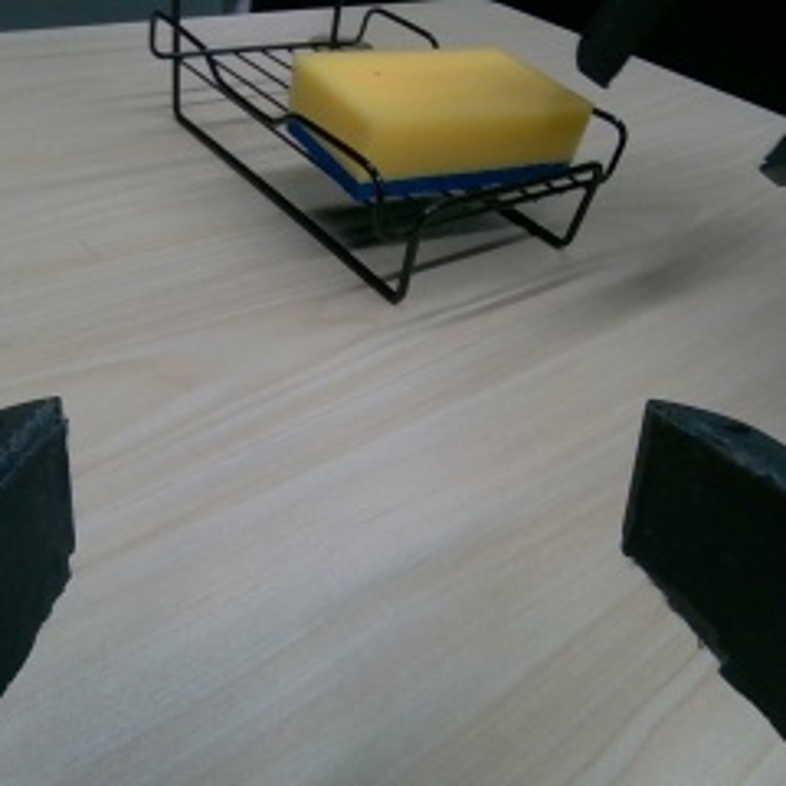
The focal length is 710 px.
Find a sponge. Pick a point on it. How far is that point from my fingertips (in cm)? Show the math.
Where the fingertips would meet: pixel (349, 440), depth ~ 11.4 cm
Sponge: pixel (460, 119), depth ~ 27.4 cm
Forward = object depth - fingertip depth = 27.4 - 11.4 = 16.0 cm
Right of the fingertips ~ 5.7 cm
Down from the fingertips ~ -11.3 cm
Distance = sqrt(forward**2 + right**2 + down**2) = sqrt(16.0**2 + 5.7**2 + (-11.3)**2) = 20.4 cm
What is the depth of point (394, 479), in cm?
22.6
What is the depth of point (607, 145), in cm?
43.6
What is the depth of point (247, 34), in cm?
50.6
